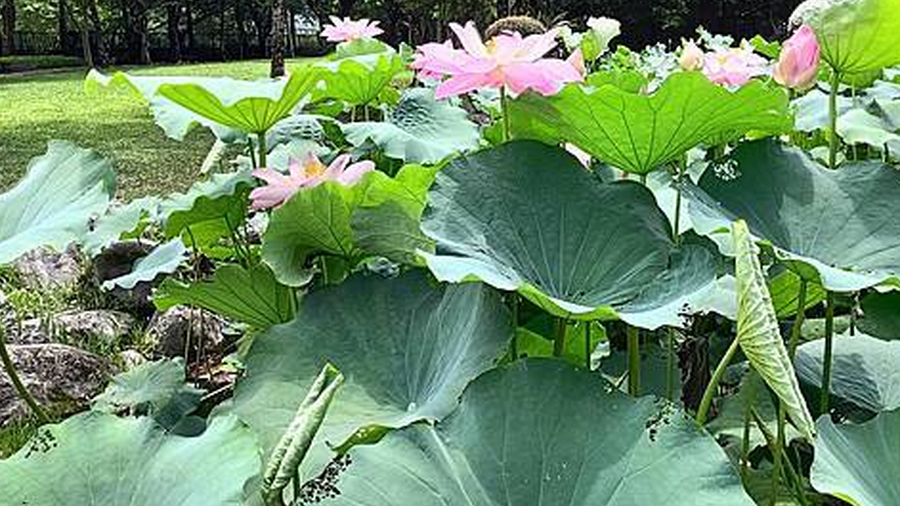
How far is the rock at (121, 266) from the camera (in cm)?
304.5
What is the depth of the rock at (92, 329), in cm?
267.6
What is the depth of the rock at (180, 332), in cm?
244.5
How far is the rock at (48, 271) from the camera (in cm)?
317.4
